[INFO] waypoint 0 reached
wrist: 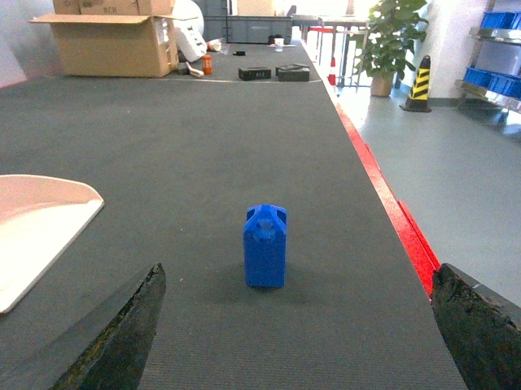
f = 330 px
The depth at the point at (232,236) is 46.3 cm.
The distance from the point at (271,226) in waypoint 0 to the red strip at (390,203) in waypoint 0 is 29.1 cm.
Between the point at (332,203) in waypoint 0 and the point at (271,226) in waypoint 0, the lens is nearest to the point at (271,226) in waypoint 0.
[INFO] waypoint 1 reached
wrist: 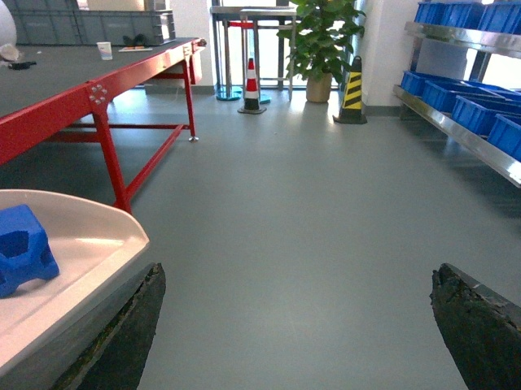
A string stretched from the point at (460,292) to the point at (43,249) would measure 28.4 cm.
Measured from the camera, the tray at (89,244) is 30.3 cm away.
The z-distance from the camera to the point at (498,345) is 7.2 cm.
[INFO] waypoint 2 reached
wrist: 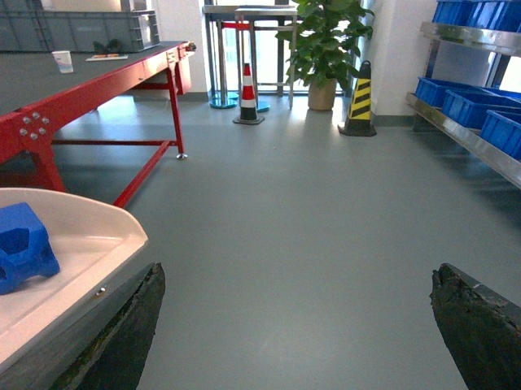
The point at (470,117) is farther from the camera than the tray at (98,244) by 178.9 cm.
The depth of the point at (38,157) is 100.6 cm.
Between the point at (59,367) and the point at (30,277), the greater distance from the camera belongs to the point at (30,277).
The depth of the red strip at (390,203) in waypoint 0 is 54.8 cm.
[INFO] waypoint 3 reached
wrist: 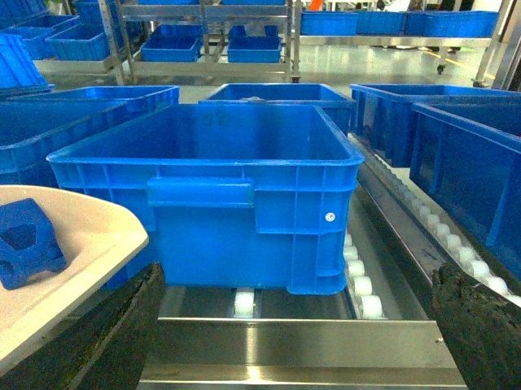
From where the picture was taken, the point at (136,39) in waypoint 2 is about 197.3 cm away.
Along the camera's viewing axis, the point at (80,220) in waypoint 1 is 30.9 cm out.
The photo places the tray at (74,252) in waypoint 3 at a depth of 32.2 cm.
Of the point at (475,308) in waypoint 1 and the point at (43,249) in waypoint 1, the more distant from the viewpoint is the point at (43,249) in waypoint 1.
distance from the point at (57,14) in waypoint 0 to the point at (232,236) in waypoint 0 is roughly 149.4 cm
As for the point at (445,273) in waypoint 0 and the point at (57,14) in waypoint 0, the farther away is the point at (57,14) in waypoint 0.
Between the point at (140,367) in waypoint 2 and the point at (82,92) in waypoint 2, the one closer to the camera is the point at (140,367) in waypoint 2.
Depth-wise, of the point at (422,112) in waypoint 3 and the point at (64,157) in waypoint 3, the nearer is the point at (64,157) in waypoint 3.
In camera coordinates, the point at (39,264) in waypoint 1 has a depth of 25.2 cm.
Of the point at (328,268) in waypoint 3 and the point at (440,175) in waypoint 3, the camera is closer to the point at (328,268) in waypoint 3.
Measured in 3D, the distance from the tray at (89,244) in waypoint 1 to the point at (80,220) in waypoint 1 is 2.6 cm.
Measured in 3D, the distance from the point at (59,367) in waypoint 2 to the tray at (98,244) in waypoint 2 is 27.8 cm.
